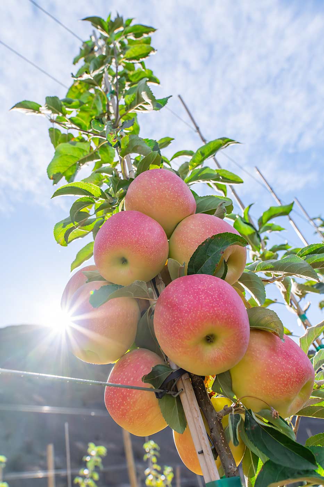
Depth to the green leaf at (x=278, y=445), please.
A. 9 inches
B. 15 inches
B
